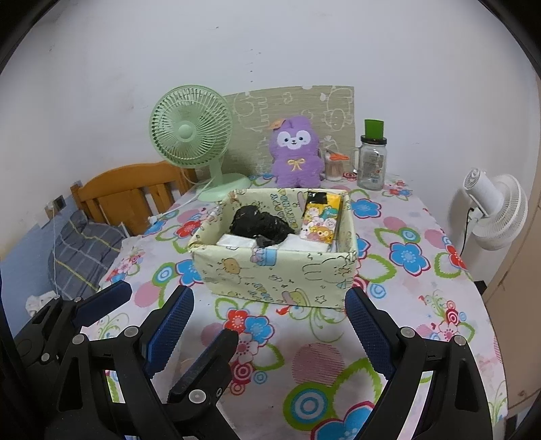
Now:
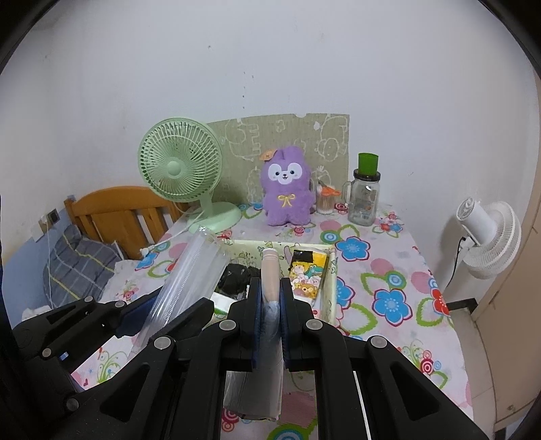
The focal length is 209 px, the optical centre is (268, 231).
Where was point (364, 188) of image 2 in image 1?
[372, 154]
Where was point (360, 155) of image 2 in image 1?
[366, 121]
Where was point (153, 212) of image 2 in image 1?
[161, 188]
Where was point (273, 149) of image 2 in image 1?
[281, 119]
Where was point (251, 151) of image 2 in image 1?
[259, 122]
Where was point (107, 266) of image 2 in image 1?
[113, 247]
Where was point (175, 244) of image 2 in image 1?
[184, 212]
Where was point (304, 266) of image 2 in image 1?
[318, 208]
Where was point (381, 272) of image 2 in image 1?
[394, 228]
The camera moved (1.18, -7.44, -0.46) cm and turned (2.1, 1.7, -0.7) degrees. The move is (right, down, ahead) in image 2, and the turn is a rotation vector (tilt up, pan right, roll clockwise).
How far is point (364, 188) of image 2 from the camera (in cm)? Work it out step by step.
In image 1: (372, 154)
Lens distortion: too large to triangulate
Estimated depth ≈ 47.5 cm
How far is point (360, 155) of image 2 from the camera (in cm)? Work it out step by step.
In image 1: (366, 121)
Lens distortion: too large to triangulate
Estimated depth ≈ 45.3 cm
